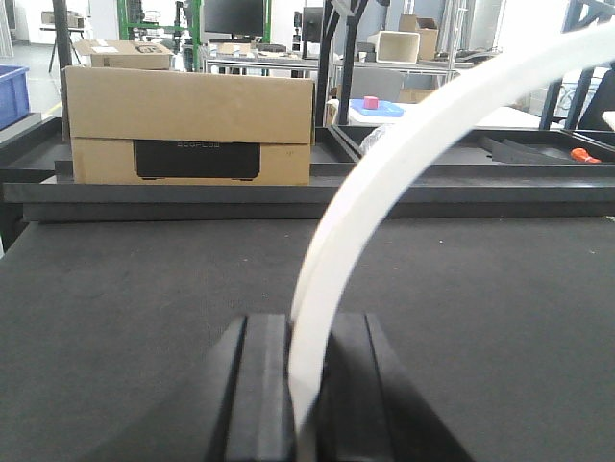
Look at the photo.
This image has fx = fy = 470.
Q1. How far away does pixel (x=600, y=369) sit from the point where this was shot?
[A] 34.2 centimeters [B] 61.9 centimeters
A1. B

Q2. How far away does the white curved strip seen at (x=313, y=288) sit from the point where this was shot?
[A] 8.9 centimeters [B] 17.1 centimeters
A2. A

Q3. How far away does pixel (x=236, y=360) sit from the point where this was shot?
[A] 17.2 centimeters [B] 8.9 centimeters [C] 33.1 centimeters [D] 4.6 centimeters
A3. B

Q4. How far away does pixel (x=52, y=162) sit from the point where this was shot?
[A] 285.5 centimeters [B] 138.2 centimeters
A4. B

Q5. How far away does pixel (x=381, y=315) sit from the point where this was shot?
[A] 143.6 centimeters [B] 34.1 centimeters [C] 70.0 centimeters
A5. C

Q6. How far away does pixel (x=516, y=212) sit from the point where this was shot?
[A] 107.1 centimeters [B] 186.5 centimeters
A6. A

